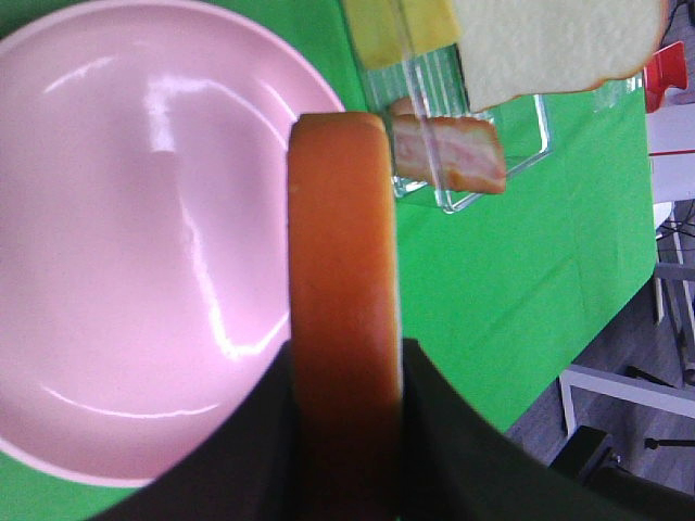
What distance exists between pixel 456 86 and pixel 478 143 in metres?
0.130

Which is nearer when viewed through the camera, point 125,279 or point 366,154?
point 366,154

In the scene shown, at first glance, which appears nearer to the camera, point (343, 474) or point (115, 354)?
point (343, 474)

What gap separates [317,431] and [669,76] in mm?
2121

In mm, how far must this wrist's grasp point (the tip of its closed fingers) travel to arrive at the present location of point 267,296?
171

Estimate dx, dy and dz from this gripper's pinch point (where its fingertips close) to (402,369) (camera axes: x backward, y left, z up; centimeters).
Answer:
(2.1, -1.1, 0.7)

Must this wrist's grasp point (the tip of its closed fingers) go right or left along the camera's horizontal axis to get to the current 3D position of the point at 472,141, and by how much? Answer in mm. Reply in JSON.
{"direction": "right", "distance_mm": 68}

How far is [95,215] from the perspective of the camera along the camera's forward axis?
22.9cm

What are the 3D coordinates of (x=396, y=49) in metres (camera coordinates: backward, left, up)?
(-0.306, -0.029, 0.107)

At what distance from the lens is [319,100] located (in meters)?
0.279

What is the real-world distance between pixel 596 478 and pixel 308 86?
0.451 m

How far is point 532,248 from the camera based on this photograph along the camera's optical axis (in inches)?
18.93

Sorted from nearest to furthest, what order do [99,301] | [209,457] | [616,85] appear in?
1. [209,457]
2. [99,301]
3. [616,85]

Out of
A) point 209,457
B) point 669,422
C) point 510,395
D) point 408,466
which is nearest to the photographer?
point 209,457

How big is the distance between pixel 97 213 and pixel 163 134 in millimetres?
47

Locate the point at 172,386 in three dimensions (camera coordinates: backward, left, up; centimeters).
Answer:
(-25.1, 8.1, -7.0)

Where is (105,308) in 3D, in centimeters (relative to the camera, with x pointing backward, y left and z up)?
(-23.3, 10.3, -3.1)

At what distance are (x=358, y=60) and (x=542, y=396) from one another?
1925mm

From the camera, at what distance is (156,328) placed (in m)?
0.247

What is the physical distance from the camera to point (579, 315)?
1.791 feet

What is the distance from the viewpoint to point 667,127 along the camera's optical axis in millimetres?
1554

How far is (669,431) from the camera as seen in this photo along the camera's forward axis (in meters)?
2.863

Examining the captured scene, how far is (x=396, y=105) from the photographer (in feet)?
1.076

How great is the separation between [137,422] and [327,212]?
0.637 ft

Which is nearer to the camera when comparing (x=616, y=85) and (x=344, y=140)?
(x=344, y=140)

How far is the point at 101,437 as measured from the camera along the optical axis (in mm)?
223

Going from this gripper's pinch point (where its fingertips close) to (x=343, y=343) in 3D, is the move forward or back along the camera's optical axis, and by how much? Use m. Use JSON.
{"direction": "back", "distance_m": 0.035}
